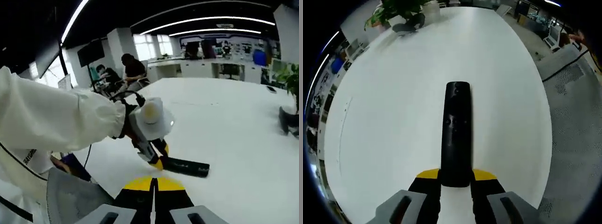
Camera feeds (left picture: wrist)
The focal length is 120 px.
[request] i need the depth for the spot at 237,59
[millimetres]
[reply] 2141 mm
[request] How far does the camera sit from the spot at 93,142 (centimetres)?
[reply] 21.2 cm
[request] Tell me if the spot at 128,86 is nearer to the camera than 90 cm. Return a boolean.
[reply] False
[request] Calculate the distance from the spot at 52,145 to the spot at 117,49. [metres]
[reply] 4.066 m
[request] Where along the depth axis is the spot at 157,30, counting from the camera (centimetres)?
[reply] 436.2 cm
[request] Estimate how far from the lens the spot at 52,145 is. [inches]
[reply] 6.0 in
